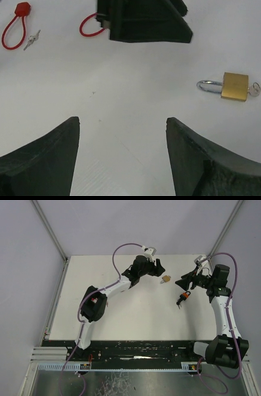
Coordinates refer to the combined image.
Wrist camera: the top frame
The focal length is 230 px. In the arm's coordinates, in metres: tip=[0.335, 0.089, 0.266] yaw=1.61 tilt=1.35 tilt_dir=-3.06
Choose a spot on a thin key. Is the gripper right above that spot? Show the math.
Thin key: pixel (254, 89)
Where the gripper would land: (156, 177)
Offset right in the picture ≈ 0.179 m
Offset up in the picture ≈ 0.138 m
Picture right, in the arm's axes = (cos(yaw), sin(yaw)) = (cos(1.61), sin(1.61)) = (-0.039, 0.999)
Picture up, in the arm's axes = (-sin(yaw), cos(yaw)) = (-0.999, -0.039)
Move = offset right × picture right + offset up × picture up = 0.179 × (-0.039, 0.999) + 0.138 × (-0.999, -0.039) = (-0.145, 0.173) m
New position = tip + move = (0.335, 0.089) + (-0.145, 0.173) = (0.190, 0.262) m
Length of the move = √((-0.145)² + 0.173²) = 0.226 m
Lined up (within 0.02 m)? 0.226 ≥ 0.02, so no
